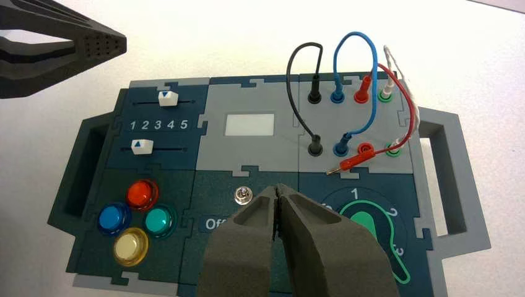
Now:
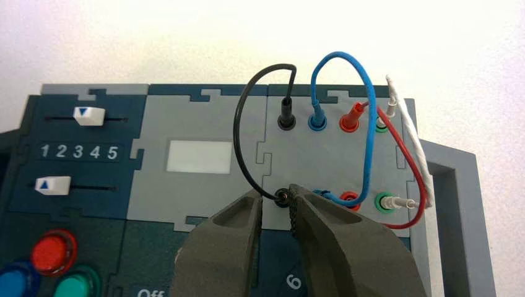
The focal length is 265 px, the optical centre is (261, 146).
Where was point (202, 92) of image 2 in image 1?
[250, 81]
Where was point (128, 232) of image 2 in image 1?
[197, 179]
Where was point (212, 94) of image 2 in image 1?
[258, 82]
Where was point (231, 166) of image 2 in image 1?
[274, 130]
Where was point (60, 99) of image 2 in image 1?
[144, 90]
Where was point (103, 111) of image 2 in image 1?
[177, 95]
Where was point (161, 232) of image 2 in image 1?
[222, 178]
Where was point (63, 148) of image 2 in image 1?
[146, 122]
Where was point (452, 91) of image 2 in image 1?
[444, 86]
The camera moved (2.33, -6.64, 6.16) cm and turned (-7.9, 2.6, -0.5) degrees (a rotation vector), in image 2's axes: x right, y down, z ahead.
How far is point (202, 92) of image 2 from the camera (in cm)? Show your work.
In image 1: (250, 81)
Lens distortion: small
With the camera's turn undone = (250, 81) rotated by (7.9, -2.6, 0.5) degrees = (238, 40)
Disparity in y = 40 - 92 = -52 px
Pixels from centre = 40 - 146 = -106 px
Depth = (focal length · move down - pixels from centre · move ahead) / disparity = (265 · (-6.64) - (-106) · 6.16) / (-52) = (-1759.6 - (-652.96)) / (-52) = -1106.64 / (-52) = 21.3 cm
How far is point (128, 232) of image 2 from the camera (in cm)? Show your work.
In image 1: (197, 179)
Lens distortion: small
With the camera's turn undone = (197, 179) rotated by (7.9, -2.6, 0.5) degrees = (185, 142)
Disparity in y = 142 - 232 = -90 px
Pixels from centre = 142 - 146 = -4 px
Depth = (focal length · move down - pixels from centre · move ahead) / disparity = (265 · (-6.64) - (-4) · 6.16) / (-90) = (-1759.6 - (-24.64)) / (-90) = -1734.96 / (-90) = 19.3 cm
